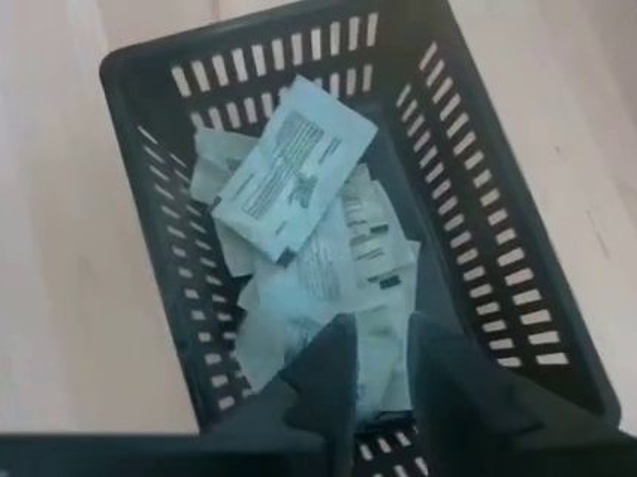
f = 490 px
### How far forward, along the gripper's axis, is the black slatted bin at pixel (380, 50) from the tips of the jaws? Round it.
Roughly 0.10 meters.

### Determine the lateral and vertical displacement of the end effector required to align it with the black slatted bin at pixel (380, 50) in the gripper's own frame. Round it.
Right: 0.01 meters / up: 0.07 meters.

